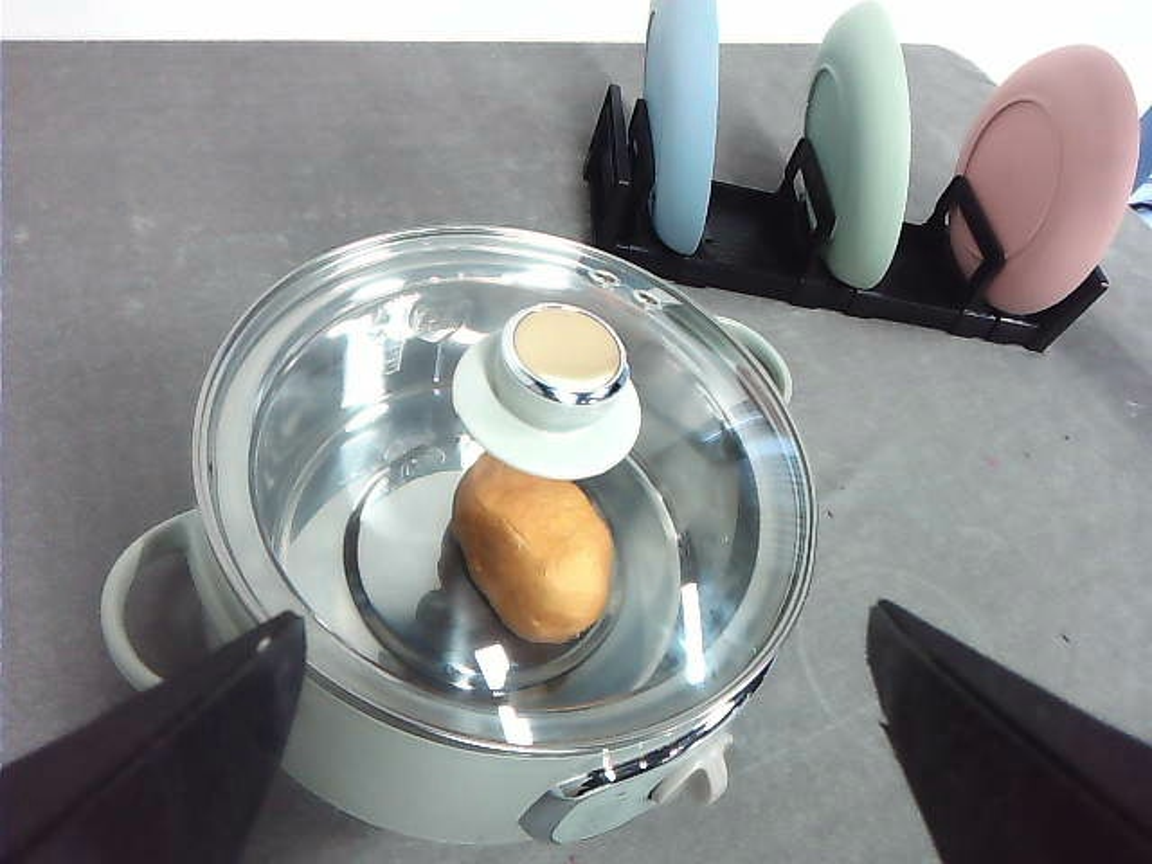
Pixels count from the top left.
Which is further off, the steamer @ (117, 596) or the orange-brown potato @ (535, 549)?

the orange-brown potato

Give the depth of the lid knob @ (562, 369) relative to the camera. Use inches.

10.9in

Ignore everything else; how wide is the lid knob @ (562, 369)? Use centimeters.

6.1cm

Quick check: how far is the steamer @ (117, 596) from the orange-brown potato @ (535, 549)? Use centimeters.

15.2cm

